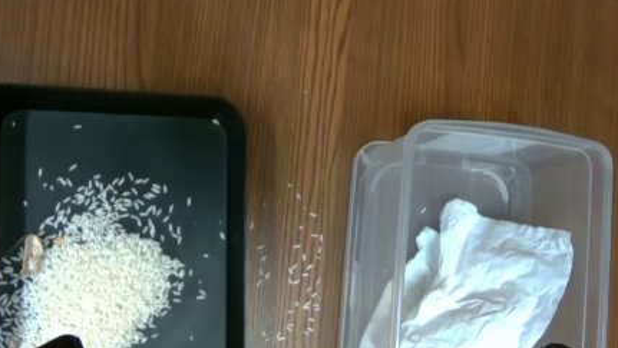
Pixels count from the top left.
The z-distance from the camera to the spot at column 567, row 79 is 50 cm.
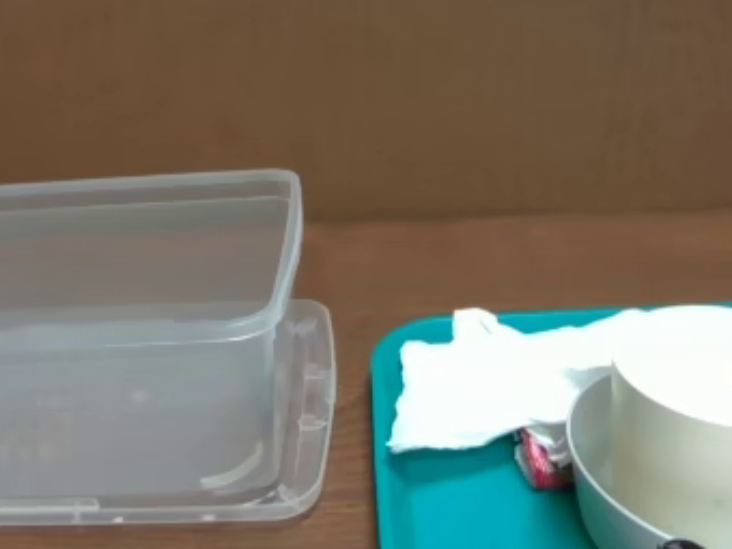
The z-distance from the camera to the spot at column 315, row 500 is 32 cm.
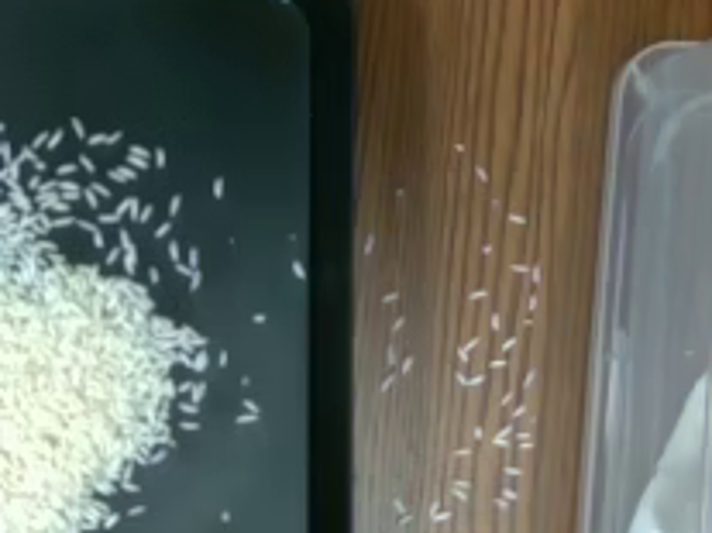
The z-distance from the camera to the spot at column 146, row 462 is 39 cm.
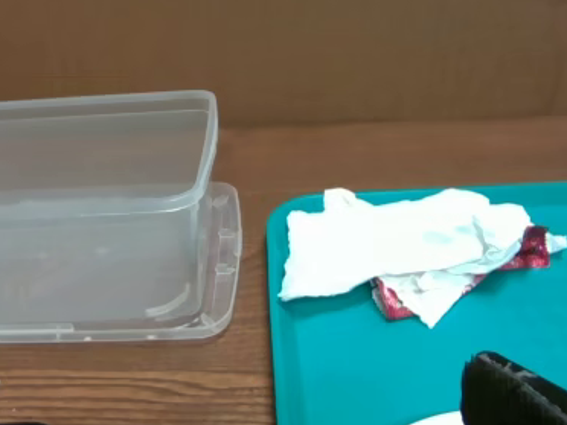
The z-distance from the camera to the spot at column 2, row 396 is 28 cm.
